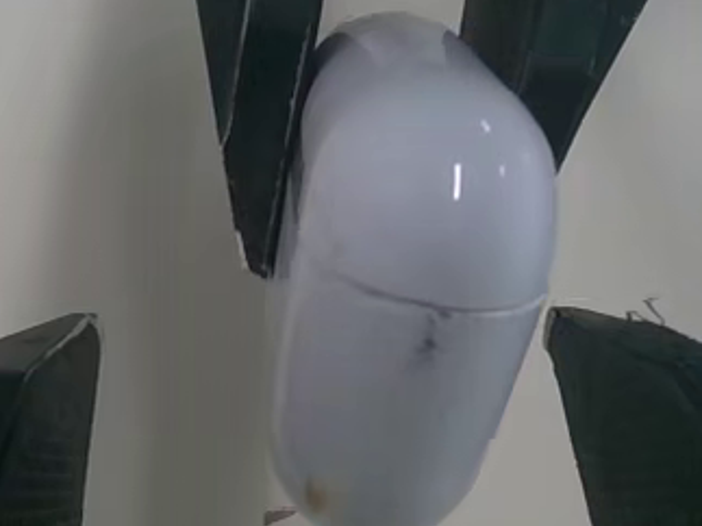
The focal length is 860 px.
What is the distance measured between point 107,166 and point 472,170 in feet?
0.527

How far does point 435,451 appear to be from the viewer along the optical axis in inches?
3.07

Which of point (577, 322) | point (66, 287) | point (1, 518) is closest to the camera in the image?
point (1, 518)

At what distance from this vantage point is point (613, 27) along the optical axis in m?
0.084

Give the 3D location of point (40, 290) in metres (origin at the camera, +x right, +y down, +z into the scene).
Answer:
(-0.071, 0.006, 0.188)

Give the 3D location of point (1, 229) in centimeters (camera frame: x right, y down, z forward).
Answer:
(-8.4, -0.8, 19.7)

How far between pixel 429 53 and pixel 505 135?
0.014m

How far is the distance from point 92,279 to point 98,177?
1.24 inches

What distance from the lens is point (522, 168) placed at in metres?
0.071

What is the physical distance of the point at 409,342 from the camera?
70mm

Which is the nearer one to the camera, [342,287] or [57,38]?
[342,287]

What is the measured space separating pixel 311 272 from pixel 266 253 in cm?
1.4

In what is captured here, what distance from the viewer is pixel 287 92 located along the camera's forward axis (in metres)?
0.080

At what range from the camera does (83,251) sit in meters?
0.196

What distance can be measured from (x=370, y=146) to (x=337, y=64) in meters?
0.017

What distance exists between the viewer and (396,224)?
67mm

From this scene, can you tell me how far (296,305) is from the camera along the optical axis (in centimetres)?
7.6

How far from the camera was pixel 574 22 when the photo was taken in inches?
3.27

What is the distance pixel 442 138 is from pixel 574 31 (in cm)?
2.3

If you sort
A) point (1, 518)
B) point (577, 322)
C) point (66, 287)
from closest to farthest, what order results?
point (1, 518) → point (577, 322) → point (66, 287)

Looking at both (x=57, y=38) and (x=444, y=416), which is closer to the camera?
(x=444, y=416)

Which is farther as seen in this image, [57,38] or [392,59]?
[57,38]

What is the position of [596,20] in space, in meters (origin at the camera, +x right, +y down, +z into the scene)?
(0.023, -0.023, 0.084)
